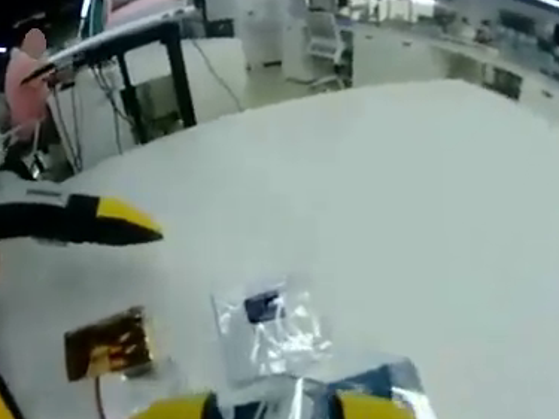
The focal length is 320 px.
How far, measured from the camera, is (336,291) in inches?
7.56

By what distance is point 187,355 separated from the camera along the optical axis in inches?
6.01

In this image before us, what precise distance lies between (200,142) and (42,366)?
0.33 metres

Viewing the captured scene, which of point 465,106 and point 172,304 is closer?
point 172,304

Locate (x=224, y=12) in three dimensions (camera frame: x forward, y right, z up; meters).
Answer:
(3.510, -0.683, 2.647)

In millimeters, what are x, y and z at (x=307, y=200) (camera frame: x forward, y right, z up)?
(285, 26, 8)

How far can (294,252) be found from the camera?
8.84 inches

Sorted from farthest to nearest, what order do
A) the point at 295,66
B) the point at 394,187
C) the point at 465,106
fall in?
the point at 295,66 > the point at 465,106 > the point at 394,187

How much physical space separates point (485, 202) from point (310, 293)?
0.797ft

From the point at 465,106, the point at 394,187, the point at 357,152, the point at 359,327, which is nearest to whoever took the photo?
the point at 359,327

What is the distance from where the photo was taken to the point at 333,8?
12.889 feet

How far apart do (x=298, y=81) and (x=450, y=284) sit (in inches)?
141.03

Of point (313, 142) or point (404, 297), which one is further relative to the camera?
point (313, 142)

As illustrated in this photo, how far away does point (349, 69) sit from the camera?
115.75 inches

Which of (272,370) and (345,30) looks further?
(345,30)

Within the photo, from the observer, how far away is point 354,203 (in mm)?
280

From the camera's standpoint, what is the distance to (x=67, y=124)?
1399 mm

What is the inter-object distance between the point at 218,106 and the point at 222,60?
12.54 inches

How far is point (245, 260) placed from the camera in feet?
0.72

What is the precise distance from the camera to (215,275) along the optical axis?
206mm

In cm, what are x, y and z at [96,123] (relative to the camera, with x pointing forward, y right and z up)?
(147.3, -99.3, 51.8)

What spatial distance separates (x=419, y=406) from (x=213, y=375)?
108mm

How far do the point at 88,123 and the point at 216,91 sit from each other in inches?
32.74
